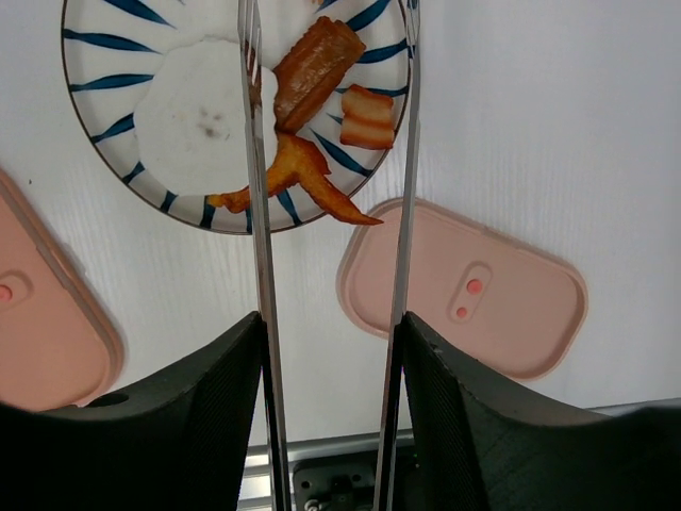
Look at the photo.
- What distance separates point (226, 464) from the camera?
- About 9.4 centimetres from the camera.
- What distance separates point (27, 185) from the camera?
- About 26.6 centimetres from the camera.
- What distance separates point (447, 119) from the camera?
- About 27.9 centimetres from the camera.
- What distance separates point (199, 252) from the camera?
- About 28.5 centimetres from the camera.
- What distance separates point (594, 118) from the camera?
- About 28.7 centimetres from the camera.
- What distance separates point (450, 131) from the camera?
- About 28.0 centimetres from the camera.
